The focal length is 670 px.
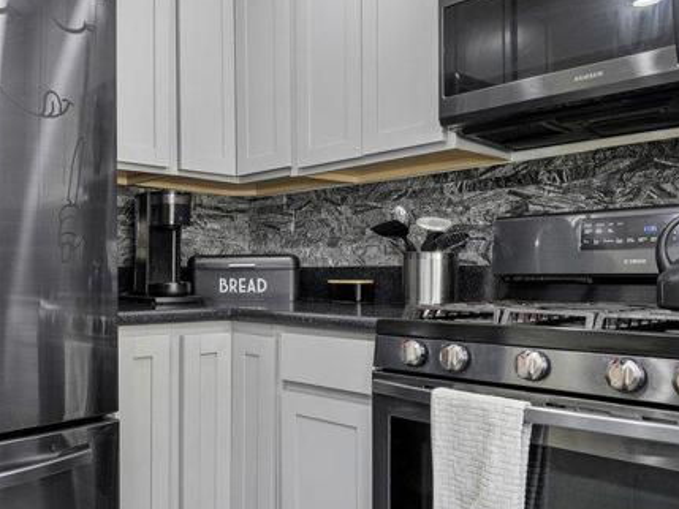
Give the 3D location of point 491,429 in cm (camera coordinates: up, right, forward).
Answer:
(-37, 30, 148)

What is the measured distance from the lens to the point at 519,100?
73.4 inches

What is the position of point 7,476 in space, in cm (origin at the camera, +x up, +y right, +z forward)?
(-49, -73, 134)

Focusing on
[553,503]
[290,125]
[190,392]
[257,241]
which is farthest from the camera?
[257,241]

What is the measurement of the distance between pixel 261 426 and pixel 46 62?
125 cm

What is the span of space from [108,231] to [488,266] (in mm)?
1225

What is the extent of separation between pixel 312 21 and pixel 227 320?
111 centimetres

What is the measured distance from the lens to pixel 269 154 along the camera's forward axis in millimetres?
2553

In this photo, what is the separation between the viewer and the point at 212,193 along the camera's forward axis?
2.86m

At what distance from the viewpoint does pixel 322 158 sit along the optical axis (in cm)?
239

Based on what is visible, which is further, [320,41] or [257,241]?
[257,241]

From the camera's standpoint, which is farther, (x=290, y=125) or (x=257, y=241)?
(x=257, y=241)

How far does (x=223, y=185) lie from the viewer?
275cm

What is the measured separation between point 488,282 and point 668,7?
88 cm

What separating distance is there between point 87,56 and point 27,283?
1.93 feet

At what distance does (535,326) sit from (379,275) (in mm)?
1079

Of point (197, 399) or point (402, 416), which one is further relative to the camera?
point (197, 399)

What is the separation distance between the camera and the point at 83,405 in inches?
60.7

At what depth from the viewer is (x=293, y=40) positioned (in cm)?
249

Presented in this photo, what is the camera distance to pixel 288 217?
2917mm

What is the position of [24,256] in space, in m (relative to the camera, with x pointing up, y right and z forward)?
(0.00, -0.72, 1.42)

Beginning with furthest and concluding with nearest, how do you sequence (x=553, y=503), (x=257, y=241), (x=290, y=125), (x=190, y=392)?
(x=257, y=241), (x=290, y=125), (x=190, y=392), (x=553, y=503)

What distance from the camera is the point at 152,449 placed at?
1.94 metres
